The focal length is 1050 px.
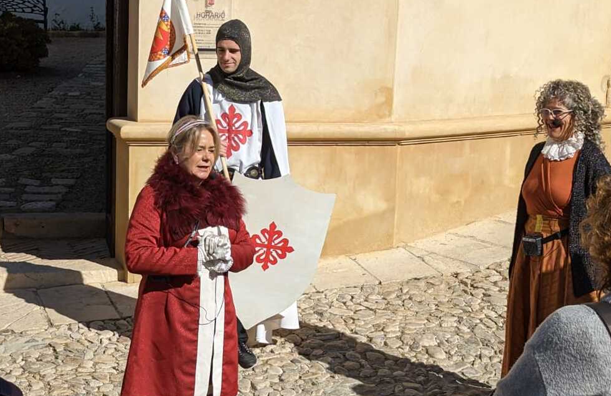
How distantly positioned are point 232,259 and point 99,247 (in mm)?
4539

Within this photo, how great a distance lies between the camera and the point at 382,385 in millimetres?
5892

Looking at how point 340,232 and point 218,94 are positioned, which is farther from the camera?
point 340,232

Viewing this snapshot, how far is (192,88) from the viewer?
19.9ft

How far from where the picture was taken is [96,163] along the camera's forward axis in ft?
36.4

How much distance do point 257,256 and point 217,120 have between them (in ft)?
3.67

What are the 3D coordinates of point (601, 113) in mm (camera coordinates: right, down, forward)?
(1412, -402, 5106)

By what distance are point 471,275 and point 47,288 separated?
3119mm

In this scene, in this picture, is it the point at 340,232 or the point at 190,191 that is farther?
the point at 340,232

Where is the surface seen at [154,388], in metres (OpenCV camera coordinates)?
(-0.56, 0.71, 3.87)

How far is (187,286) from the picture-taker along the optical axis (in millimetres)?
3952

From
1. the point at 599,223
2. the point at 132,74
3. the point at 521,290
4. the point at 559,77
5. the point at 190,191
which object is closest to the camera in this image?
the point at 599,223

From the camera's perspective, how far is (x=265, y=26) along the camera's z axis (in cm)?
771

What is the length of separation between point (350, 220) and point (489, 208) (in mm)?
1807

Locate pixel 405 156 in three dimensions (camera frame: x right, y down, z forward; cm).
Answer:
(80, -33, 847)

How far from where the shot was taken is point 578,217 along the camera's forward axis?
496 cm

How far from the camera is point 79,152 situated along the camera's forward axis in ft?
37.9

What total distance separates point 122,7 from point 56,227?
1.96m

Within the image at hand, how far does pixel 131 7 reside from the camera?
7627 millimetres

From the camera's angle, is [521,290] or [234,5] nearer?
[521,290]

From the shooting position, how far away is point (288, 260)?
18.2 feet

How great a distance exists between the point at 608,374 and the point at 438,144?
6.27 meters

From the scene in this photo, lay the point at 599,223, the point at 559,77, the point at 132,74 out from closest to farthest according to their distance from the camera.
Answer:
the point at 599,223 < the point at 132,74 < the point at 559,77
